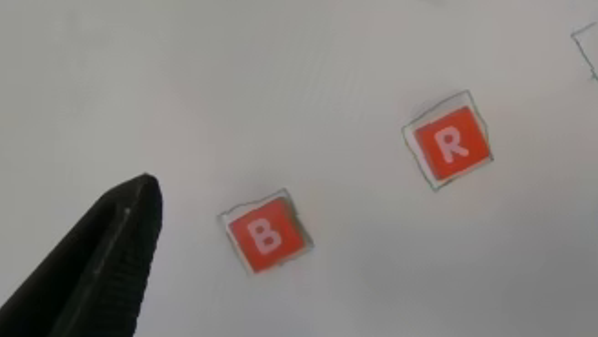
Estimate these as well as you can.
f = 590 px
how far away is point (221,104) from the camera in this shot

31.8cm.

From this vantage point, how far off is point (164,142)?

31.8cm.

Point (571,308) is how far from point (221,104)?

22.2cm.

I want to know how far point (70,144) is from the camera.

31.8cm.

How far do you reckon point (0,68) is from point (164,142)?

9.3cm.

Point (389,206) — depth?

31.6cm.

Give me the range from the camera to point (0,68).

31.9cm.

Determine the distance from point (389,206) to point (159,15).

15.7cm.

